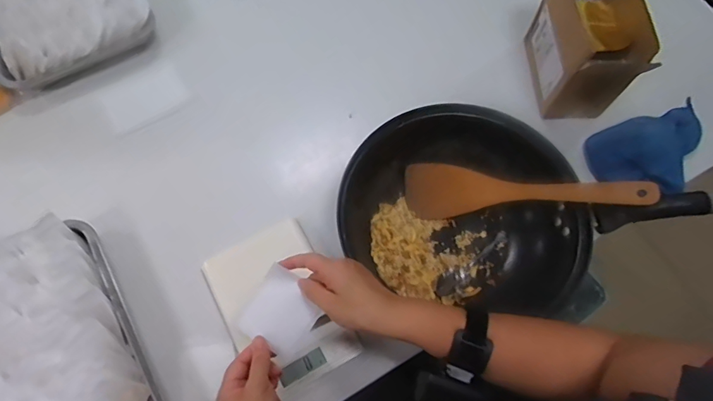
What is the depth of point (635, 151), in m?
0.670
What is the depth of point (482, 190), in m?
0.597
